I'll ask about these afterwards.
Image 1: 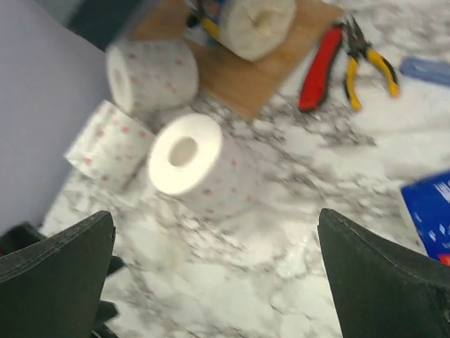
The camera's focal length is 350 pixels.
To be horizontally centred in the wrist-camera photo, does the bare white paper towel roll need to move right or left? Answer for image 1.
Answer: right
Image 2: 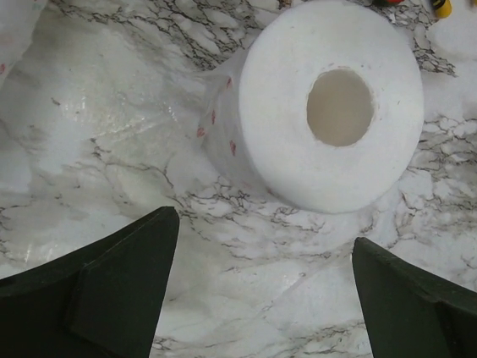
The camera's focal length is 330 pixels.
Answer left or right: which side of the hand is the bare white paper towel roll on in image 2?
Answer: right
